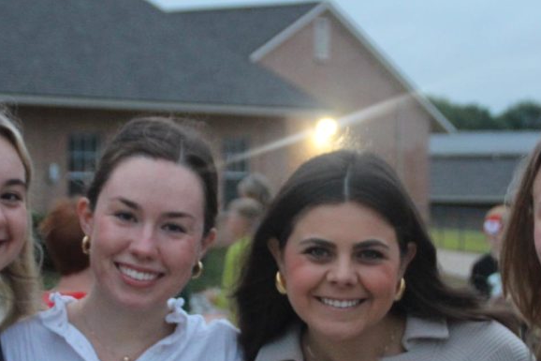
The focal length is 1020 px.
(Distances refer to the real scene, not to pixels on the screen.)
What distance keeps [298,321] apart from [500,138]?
4870 cm

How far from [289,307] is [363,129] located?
2.25ft

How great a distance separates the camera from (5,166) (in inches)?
99.1

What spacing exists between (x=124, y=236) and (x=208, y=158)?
1.23 feet

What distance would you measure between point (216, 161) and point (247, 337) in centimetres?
52

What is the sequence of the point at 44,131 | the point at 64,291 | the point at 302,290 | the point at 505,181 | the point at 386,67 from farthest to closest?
the point at 505,181 → the point at 386,67 → the point at 44,131 → the point at 64,291 → the point at 302,290

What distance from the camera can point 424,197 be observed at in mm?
29012

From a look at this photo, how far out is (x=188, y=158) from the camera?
285 centimetres

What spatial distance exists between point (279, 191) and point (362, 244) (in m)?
0.33

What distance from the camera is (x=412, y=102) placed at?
29.7 meters

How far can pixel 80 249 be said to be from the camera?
4.86 meters

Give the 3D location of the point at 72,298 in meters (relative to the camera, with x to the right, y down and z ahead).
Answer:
(-0.59, 0.35, 2.99)

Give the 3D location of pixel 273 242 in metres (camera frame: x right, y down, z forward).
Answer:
(0.01, 0.18, 2.89)

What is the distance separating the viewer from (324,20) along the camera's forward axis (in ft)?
93.0

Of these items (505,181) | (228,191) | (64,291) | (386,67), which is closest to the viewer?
(64,291)

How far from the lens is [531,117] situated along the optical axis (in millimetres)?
79280

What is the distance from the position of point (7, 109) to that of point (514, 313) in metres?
1.58

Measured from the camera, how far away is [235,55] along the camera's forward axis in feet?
78.4

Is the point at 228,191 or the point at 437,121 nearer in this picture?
the point at 228,191

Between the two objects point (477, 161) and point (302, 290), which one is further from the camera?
point (477, 161)

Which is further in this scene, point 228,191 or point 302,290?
point 228,191

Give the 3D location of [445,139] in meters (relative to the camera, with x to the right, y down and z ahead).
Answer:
(8.67, -2.02, 50.59)

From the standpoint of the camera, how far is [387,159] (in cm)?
299
